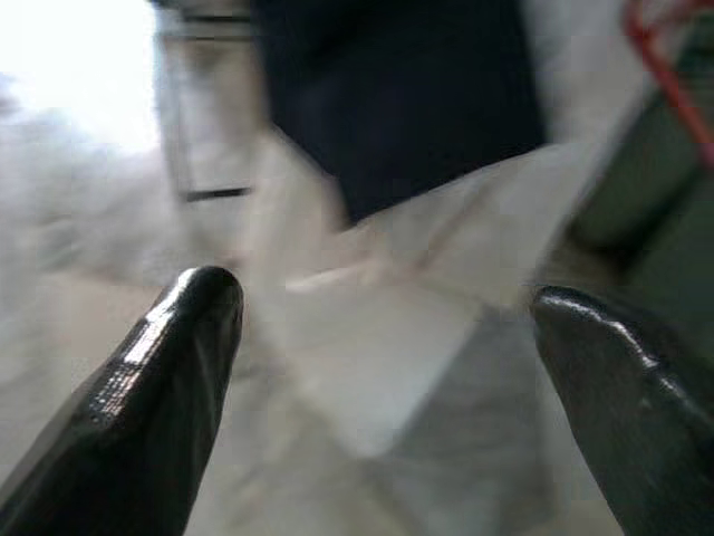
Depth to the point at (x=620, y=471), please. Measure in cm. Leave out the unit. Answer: 7.2
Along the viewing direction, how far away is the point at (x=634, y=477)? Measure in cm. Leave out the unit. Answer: 6.9
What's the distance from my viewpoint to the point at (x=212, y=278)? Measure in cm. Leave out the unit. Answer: 8.9
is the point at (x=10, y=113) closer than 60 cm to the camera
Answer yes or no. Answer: no
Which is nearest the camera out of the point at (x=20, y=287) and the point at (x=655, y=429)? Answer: point at (x=655, y=429)
